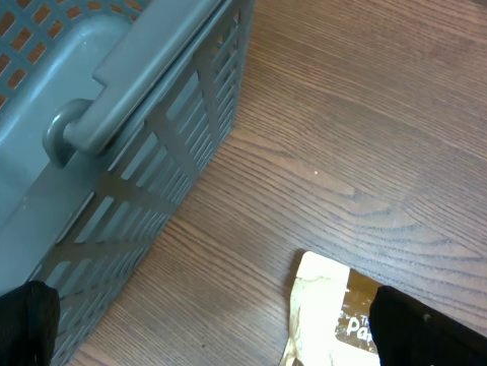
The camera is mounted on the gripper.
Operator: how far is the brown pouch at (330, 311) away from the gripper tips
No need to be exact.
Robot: Around 24 centimetres.
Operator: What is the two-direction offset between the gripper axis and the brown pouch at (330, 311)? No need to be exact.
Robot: 11 centimetres to the right, then 16 centimetres down.
